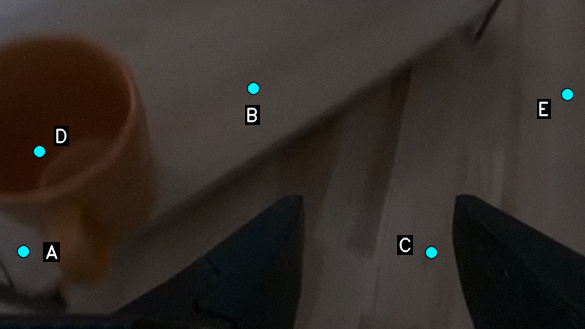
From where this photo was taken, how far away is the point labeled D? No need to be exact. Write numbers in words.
Three hundred one millimetres
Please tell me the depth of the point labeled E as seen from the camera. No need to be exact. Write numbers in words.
Four hundred twenty-one millimetres
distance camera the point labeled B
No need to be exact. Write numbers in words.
Three hundred fifty-seven millimetres
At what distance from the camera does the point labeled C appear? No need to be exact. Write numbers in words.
Three hundred fifty-four millimetres
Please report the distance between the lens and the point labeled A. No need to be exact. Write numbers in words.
Two hundred ninety-six millimetres
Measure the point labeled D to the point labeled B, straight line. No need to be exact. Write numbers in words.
One hundred thirty-eight millimetres
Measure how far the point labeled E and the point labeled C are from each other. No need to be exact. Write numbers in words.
Two hundred four millimetres
